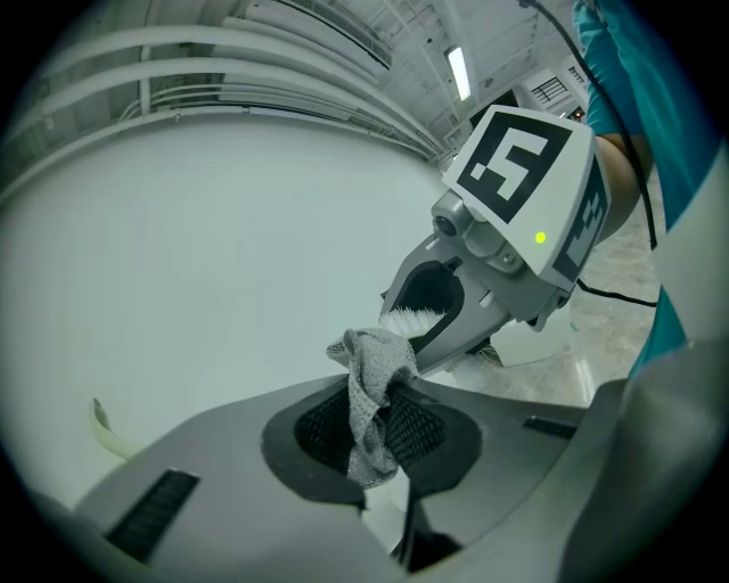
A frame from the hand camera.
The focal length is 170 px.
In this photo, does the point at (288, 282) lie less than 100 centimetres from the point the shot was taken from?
Yes
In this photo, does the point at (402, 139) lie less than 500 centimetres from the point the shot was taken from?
Yes
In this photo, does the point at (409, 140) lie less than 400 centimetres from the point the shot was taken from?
Yes
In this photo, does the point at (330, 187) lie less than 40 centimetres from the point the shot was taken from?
No
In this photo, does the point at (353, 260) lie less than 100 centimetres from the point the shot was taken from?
Yes
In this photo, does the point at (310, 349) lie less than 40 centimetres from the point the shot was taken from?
No
